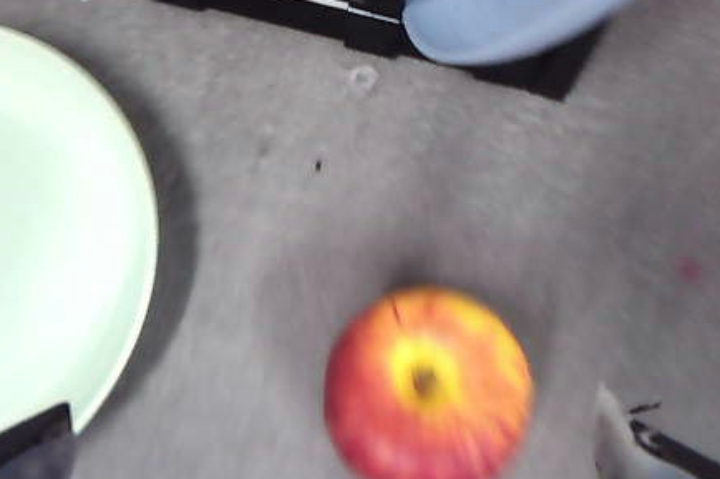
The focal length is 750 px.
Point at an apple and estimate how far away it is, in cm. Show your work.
Position in the image: (427, 403)
Opposite edges: (325, 393), (533, 393)
Apparent size = 533 - 325 = 208 px
Physical size ~ 6.7 cm
Distance from the camera = focal length * physical size / apparent size = 750 * 6.7 / 208 = 24.2 cm
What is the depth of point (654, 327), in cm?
30.4
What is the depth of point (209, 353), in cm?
30.3
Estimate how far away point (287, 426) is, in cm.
29.7
